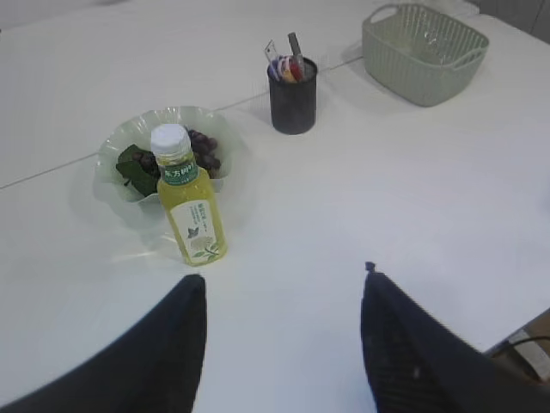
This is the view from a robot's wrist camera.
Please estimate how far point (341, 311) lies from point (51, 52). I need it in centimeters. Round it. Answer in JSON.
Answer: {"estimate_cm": 90}
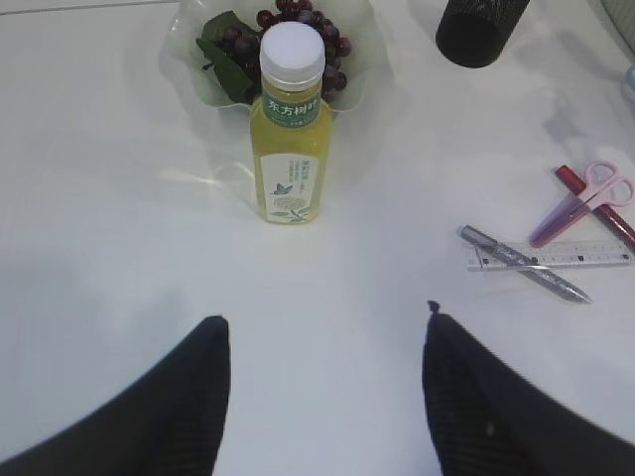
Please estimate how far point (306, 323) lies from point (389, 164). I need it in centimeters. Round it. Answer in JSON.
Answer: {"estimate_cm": 19}
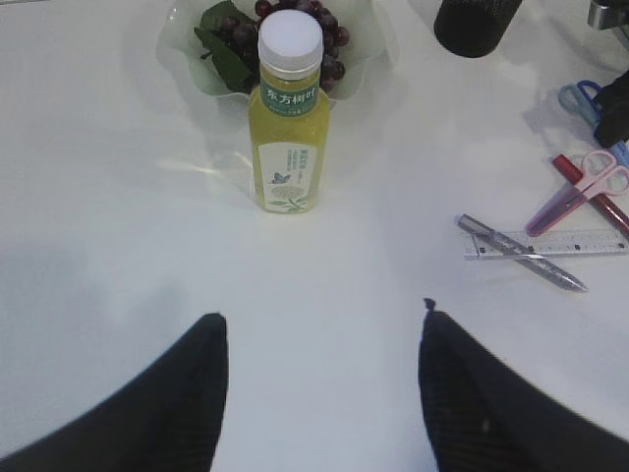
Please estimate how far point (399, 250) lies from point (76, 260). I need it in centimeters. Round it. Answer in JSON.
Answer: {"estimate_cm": 30}
